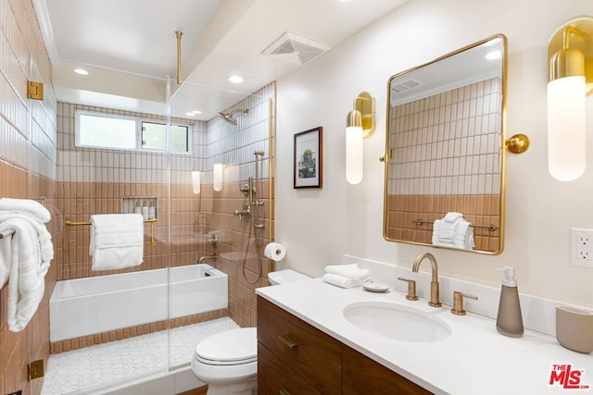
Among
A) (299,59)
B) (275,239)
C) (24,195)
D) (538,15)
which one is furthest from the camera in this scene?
(275,239)

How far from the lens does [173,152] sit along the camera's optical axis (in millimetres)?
2488

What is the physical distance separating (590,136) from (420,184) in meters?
0.60

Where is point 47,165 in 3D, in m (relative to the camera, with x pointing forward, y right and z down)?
(2.13, -1.73, -0.23)

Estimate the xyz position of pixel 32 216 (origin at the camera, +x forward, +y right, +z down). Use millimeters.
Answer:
(979, -841, 62)

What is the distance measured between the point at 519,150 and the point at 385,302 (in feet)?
2.58

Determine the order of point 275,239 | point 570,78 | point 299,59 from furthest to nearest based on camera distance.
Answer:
point 275,239, point 299,59, point 570,78

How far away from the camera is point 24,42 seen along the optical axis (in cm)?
152

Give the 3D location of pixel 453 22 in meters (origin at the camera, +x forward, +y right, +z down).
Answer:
(1.31, 0.67, -0.75)

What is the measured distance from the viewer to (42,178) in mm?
1938

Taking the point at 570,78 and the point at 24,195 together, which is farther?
the point at 24,195

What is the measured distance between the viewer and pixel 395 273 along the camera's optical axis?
150 centimetres

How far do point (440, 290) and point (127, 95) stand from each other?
2979 millimetres

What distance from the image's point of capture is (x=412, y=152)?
1.47 m

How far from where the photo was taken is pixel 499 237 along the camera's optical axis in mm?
1134

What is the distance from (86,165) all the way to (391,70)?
8.53 feet

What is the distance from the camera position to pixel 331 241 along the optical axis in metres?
1.95

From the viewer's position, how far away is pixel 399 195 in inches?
59.5

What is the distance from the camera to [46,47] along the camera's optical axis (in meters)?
2.27

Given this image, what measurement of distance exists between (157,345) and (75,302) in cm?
76

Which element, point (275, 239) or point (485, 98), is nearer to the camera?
point (485, 98)

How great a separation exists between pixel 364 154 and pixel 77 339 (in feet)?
9.01

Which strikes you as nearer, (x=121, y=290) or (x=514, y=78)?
(x=514, y=78)
